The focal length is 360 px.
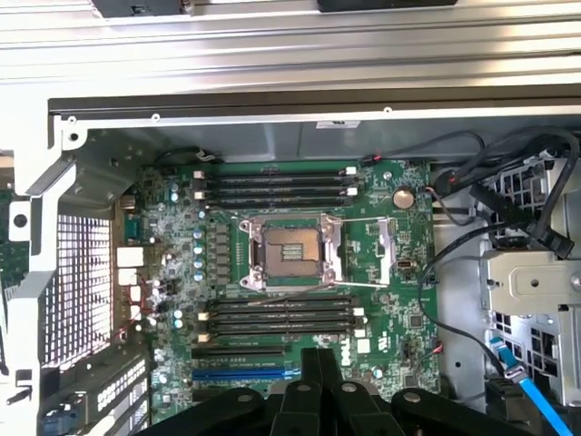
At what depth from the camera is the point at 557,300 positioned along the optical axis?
0.905 ft

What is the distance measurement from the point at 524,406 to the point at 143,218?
1.219ft

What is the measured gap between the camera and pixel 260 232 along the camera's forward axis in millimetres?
355

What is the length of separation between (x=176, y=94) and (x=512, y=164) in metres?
0.294

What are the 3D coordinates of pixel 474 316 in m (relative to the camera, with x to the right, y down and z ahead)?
(0.191, 0.098, 0.368)

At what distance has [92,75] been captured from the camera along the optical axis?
1.272 feet

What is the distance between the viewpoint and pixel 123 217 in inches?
13.64

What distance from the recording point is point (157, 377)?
352 mm

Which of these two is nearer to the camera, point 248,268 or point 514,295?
point 514,295

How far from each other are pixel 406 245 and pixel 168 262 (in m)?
0.239

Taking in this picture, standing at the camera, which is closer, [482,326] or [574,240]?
[574,240]

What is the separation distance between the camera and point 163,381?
35.1 cm

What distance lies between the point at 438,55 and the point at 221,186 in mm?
268

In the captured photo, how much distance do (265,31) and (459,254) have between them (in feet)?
1.034

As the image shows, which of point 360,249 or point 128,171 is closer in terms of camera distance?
point 128,171

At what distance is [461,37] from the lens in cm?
37.8

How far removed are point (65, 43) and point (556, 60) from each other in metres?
0.529

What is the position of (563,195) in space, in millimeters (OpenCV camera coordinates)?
(218, -21, 281)

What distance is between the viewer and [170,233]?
0.359 m

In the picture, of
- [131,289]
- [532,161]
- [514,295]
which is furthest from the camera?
[131,289]

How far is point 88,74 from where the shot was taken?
0.388m

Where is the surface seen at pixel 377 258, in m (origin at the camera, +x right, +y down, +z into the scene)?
(0.088, 0.036, 0.358)

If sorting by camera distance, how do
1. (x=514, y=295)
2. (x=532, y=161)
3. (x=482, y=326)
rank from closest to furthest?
1. (x=514, y=295)
2. (x=532, y=161)
3. (x=482, y=326)
